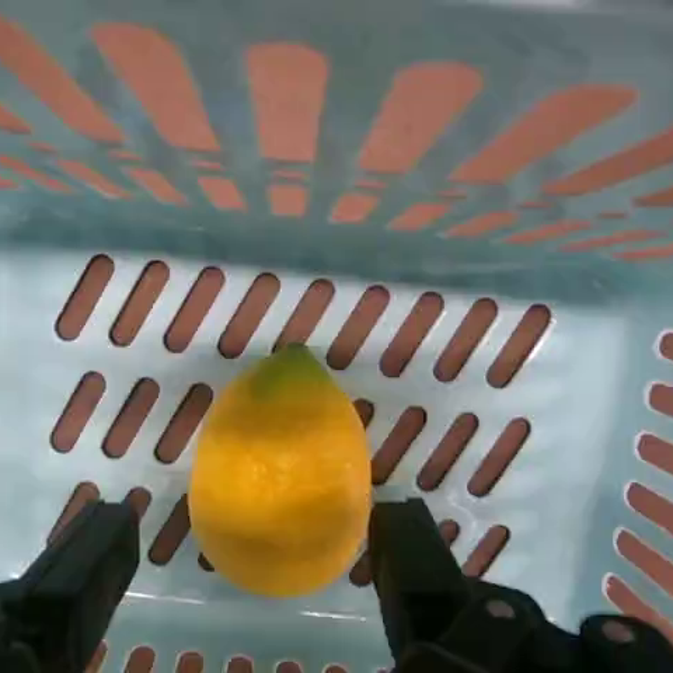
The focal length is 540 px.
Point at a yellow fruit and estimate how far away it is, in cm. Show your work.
Position in the image: (281, 477)
Edges: (280, 349), (280, 596)
Apparent span = 596 - 349 = 247 px
Physical span ~ 8.3 cm
Distance from the camera = focal length * physical span / apparent span = 540 * 8.3 / 247 = 18.1 cm
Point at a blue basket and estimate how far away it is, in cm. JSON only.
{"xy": [288, 114], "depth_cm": 8.7}
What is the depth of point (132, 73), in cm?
7.7
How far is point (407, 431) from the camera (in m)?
0.22
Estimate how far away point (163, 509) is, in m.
0.23
